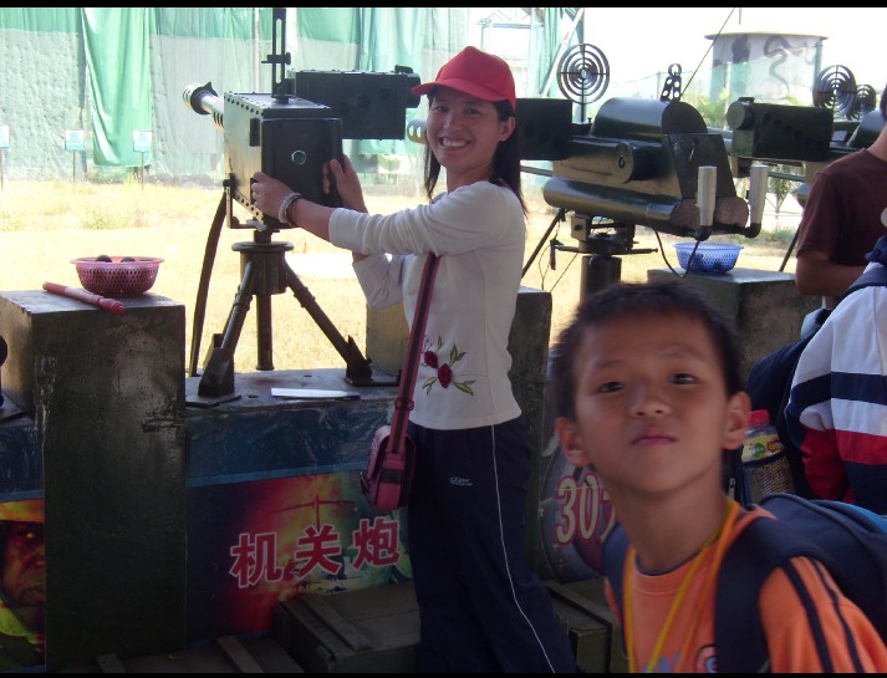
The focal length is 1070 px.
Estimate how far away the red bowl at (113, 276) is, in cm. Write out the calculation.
Endpoints: (73, 262), (160, 266)
True span ≈ 24.5 cm
Apparent span = √((160 − 73)² + (266 − 262)²) = 87 px
Distance = focal length × true span / apparent span = 1070 × 24.5 / 87 = 301.3 cm
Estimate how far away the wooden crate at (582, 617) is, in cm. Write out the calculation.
Endpoints: (574, 582), (607, 672)
True span ≈ 29.0 cm
Apparent span = √((607 − 574)² + (672 − 582)²) = 96 px
Distance = focal length × true span / apparent span = 1070 × 29.0 / 96 = 323.2 cm
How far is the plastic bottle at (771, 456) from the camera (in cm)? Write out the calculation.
Endpoints: (756, 410), (770, 495)
True span ≈ 16.9 cm
Apparent span = √((770 − 756)² + (495 − 410)²) = 86 px
Distance = focal length × true span / apparent span = 1070 × 16.9 / 86 = 210.3 cm
